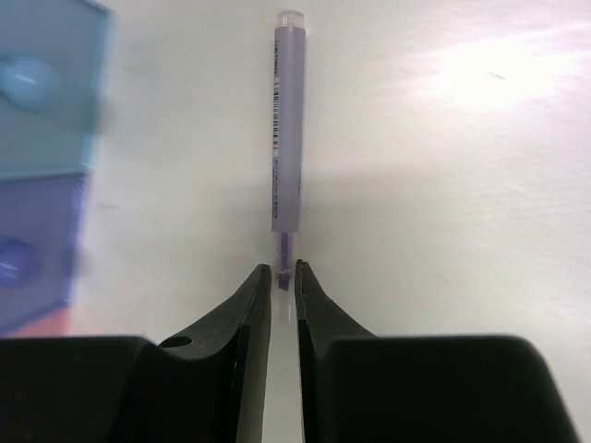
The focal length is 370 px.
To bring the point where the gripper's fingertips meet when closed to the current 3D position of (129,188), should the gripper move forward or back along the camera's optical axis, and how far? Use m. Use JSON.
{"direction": "forward", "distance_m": 0.023}

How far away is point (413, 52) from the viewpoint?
0.425 ft

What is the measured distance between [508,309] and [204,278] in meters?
0.129

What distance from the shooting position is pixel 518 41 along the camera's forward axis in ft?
0.396

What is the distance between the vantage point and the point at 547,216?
0.129 metres

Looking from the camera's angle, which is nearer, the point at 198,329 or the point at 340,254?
the point at 198,329

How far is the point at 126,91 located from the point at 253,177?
0.071 meters

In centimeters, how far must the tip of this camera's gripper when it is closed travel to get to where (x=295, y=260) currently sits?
0.9

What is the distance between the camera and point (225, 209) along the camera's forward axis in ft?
0.528

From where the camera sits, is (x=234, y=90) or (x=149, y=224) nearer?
(x=234, y=90)

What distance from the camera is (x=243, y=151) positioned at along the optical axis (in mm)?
154

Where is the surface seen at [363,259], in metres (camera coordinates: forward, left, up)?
(0.149, -0.027, -0.015)

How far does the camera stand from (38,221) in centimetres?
16.0

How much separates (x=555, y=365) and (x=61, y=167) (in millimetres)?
220

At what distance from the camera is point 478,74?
0.412ft

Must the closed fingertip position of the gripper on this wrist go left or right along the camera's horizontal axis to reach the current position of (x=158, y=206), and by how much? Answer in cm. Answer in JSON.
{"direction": "left", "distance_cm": 6.0}

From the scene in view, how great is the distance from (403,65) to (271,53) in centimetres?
5.1

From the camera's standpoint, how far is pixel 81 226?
0.604ft

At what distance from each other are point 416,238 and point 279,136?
0.066 m

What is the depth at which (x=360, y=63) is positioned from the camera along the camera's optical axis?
0.135 metres

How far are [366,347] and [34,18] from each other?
0.159 m

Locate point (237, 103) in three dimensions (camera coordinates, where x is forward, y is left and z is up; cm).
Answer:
(15.0, 2.4, 5.0)

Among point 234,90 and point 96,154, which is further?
point 96,154

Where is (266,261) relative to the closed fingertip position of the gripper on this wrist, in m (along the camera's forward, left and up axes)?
(0.011, 0.008, 0.003)

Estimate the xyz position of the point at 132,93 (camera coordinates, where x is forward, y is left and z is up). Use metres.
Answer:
(0.162, 0.074, 0.058)

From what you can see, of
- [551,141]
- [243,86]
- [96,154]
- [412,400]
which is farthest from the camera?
[96,154]

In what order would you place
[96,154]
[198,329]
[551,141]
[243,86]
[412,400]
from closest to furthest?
[412,400]
[198,329]
[551,141]
[243,86]
[96,154]
